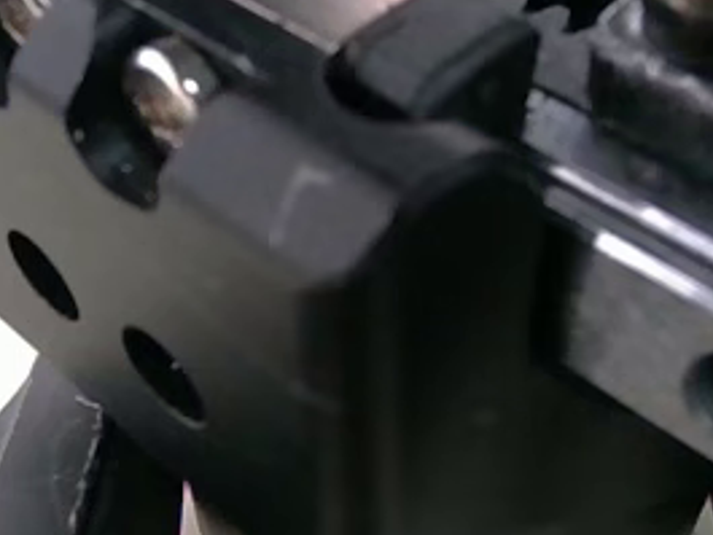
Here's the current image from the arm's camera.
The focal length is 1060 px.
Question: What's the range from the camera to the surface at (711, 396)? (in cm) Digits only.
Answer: 5.1

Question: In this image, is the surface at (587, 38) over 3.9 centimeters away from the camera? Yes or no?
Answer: yes

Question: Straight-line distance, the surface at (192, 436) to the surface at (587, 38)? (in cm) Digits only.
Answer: 3.0

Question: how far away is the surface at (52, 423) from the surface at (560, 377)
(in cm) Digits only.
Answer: 3.3

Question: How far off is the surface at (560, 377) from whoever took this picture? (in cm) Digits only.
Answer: 5.6

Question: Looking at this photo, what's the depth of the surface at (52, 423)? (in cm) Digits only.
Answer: 6.8

